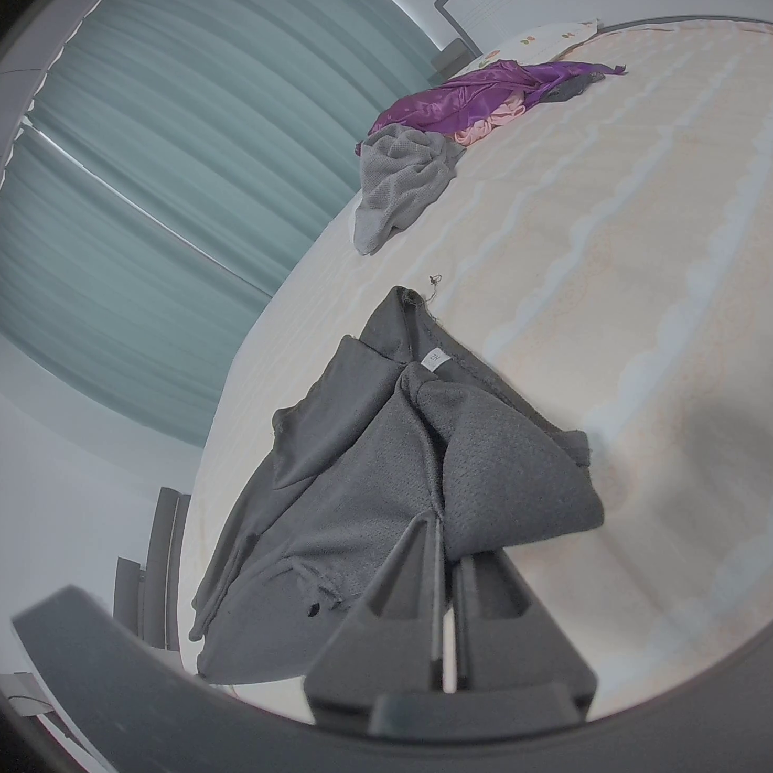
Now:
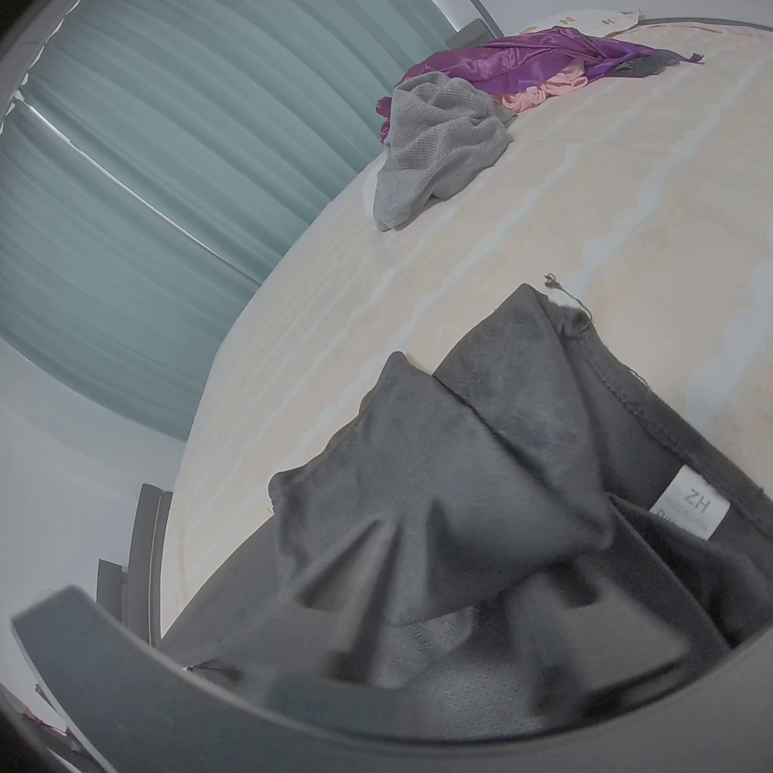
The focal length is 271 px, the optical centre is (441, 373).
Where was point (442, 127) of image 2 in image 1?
[393, 177]
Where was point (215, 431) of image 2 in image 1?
[235, 421]
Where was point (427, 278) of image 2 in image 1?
[380, 292]
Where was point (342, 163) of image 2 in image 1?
[341, 184]
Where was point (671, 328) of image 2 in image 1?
[485, 309]
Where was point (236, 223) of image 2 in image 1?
[247, 242]
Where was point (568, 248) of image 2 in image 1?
[451, 267]
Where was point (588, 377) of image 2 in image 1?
[434, 341]
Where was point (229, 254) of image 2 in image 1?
[241, 270]
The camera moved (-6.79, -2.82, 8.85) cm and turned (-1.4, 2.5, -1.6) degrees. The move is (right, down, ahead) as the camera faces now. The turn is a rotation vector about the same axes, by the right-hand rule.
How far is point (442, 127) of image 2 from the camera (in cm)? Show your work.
In image 1: (393, 177)
Lens distortion: too large to triangulate
Depth: about 20.0 cm
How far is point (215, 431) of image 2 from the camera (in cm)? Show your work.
In image 1: (235, 421)
Lens distortion: too large to triangulate
Depth: about 42.2 cm
